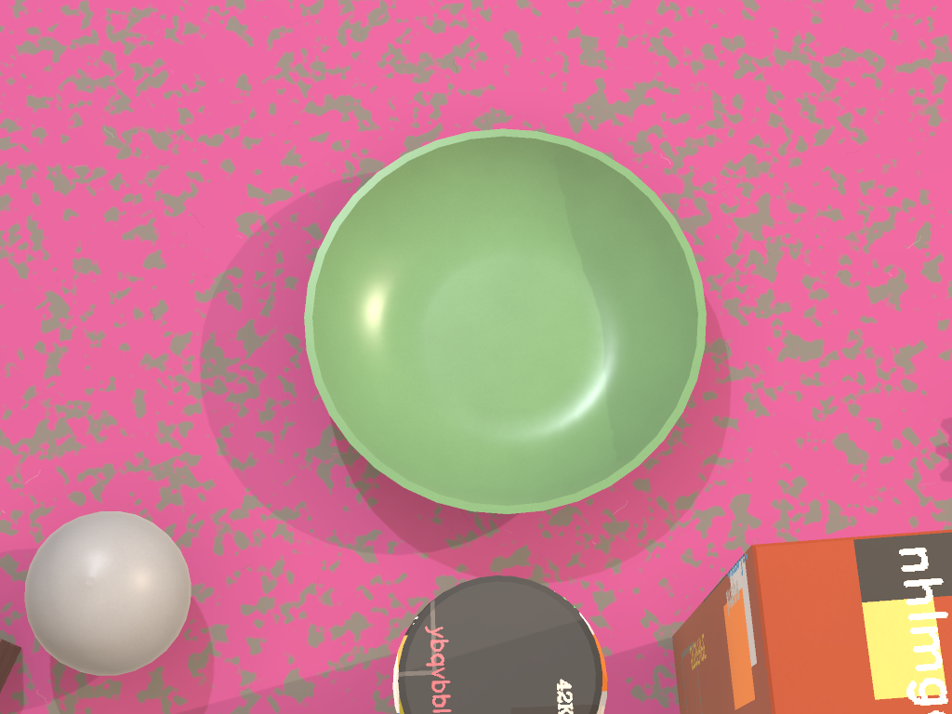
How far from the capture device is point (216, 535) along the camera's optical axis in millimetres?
643

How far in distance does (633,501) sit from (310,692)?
0.136 meters

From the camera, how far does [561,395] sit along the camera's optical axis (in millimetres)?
652

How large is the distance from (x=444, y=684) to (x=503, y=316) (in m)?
0.208

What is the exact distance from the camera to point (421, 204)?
0.662 metres

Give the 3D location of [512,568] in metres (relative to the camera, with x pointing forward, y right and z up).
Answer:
(0.639, 0.013, -0.077)

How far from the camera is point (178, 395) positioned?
658mm

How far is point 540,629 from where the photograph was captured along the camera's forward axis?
48.6 centimetres

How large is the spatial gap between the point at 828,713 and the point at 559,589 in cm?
22.0

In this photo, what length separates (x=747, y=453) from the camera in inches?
25.58

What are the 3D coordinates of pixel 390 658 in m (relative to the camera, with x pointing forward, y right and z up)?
(0.631, -0.031, -0.109)

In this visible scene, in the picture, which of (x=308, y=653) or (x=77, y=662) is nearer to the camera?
(x=77, y=662)

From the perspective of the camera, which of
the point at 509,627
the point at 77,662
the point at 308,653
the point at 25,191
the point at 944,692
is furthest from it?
the point at 25,191

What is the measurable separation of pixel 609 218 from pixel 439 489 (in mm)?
123

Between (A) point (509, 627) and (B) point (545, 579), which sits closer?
(A) point (509, 627)

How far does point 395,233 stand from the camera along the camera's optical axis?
0.661 metres

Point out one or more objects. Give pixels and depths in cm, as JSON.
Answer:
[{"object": "ball", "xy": [107, 593], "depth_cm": 58.2}]

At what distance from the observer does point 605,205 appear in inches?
25.93
